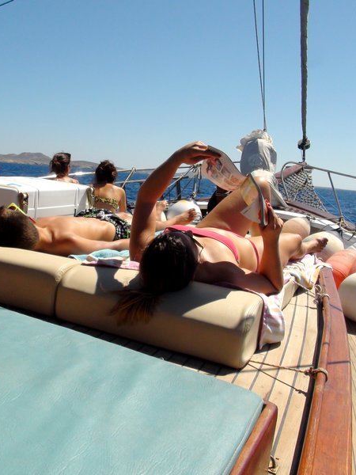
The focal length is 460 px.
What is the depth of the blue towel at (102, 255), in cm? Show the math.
Endpoints: (68, 257), (128, 253)
Real size: about 39.0 cm
Size in pixels = sqrt((128 - 68)^2 + (257 - 253)^2) = 60 px
Depth = focal length * real size / size in pixels = 460 * 39.0 / 60 = 299.0 cm
